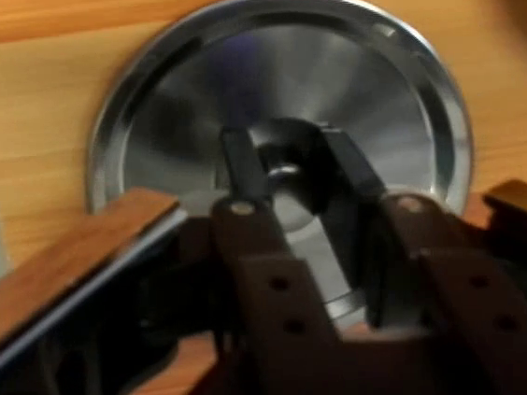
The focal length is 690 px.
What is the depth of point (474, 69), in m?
0.180
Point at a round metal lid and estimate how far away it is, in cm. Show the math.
Position in the image: (284, 53)
Opposite edges: (106, 100), (462, 100)
Size in pixels = 462 - 106 = 356 px
Actual size ≈ 8.9 cm
Distance from the camera = focal length · actual size / size in pixels = 690 · 8.9 / 356 = 17.2 cm
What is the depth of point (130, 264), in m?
0.111
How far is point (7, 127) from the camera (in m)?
0.171
